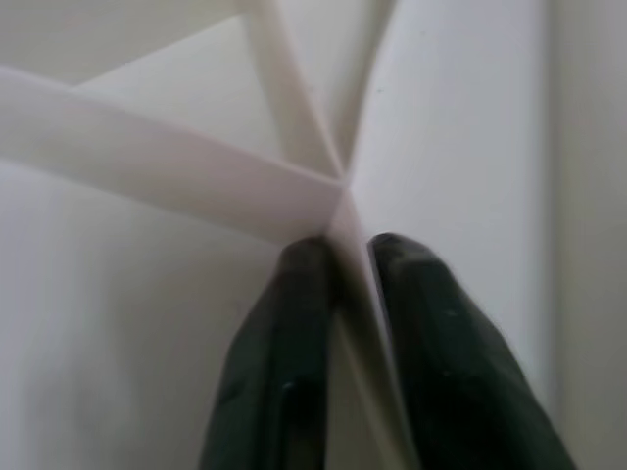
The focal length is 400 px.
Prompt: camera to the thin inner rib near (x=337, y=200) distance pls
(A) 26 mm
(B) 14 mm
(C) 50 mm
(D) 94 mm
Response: D

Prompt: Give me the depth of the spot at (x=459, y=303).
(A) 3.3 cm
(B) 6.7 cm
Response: B

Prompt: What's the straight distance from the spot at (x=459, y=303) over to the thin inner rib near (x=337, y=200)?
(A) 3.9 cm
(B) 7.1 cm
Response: A

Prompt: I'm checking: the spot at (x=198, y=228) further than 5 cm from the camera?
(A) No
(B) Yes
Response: B

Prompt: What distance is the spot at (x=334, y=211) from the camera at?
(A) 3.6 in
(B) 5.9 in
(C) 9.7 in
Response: A

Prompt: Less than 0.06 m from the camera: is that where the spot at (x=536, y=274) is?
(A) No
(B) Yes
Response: A

